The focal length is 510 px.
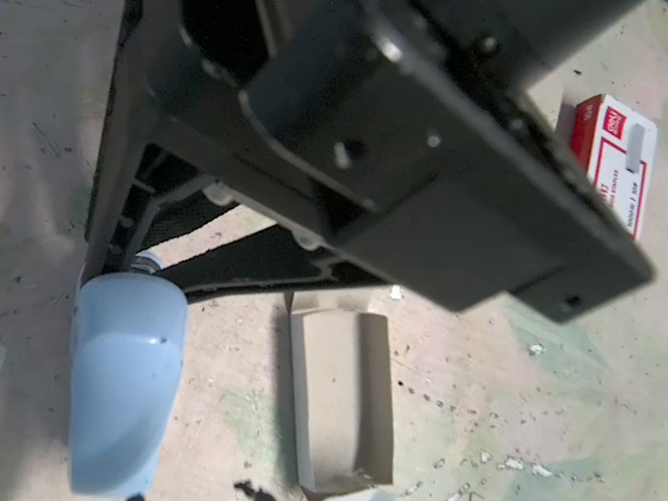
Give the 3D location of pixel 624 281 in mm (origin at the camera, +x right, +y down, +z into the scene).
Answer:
(38, 4, 84)

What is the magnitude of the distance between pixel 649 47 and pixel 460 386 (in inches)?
6.89

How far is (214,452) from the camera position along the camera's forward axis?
0.162m

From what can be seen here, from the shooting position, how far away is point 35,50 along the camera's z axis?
0.467 feet

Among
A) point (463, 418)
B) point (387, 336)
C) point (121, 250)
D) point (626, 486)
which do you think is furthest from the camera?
point (626, 486)

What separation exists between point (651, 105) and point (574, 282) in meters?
0.226

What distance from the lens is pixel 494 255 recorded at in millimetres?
73

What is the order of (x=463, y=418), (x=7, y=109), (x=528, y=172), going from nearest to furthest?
1. (x=528, y=172)
2. (x=7, y=109)
3. (x=463, y=418)

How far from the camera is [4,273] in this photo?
134 millimetres

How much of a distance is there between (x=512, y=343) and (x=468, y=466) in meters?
0.046

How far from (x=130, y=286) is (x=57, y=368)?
55 mm

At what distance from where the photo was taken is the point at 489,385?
0.708 ft

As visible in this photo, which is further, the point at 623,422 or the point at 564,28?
the point at 623,422

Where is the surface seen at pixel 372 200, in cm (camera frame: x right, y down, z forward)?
(0.4, -0.5, 6.4)

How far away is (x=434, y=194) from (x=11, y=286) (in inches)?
5.03

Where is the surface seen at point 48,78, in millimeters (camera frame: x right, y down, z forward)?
(-90, -50, 144)

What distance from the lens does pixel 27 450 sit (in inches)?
5.30

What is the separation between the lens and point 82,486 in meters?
0.106

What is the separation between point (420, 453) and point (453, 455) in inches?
0.54

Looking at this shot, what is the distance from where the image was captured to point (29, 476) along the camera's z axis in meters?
0.134

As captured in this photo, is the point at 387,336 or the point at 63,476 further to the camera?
the point at 387,336

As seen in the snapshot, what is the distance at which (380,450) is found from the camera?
0.605 feet

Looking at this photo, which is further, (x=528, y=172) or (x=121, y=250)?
(x=121, y=250)
